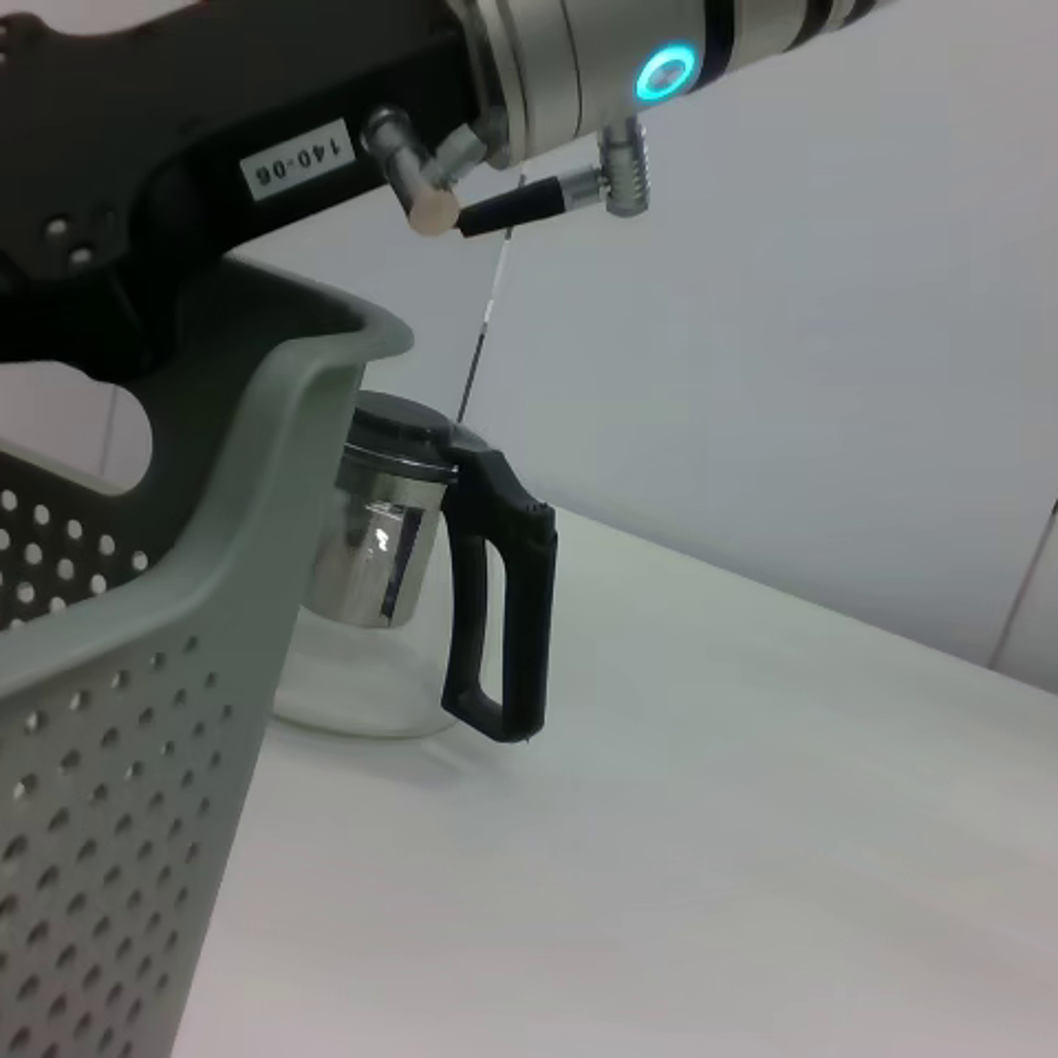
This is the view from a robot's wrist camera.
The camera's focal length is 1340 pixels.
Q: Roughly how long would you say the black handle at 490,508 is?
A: 10.8 centimetres
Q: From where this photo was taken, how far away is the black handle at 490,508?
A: 48.4 centimetres
